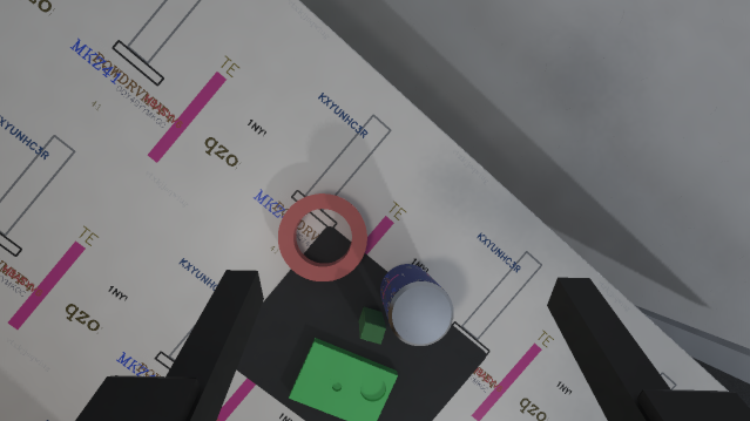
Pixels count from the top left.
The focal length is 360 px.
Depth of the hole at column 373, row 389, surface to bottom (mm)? 5
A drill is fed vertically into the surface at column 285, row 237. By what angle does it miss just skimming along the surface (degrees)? 90
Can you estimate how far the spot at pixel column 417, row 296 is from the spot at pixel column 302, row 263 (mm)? 162
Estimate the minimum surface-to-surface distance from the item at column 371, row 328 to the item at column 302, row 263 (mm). 55
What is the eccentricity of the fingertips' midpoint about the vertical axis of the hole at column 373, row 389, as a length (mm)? 236
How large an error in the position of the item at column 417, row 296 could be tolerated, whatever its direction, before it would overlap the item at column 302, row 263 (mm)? 42
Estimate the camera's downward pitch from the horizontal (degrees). 85
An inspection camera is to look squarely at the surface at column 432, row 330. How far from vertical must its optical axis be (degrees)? 0
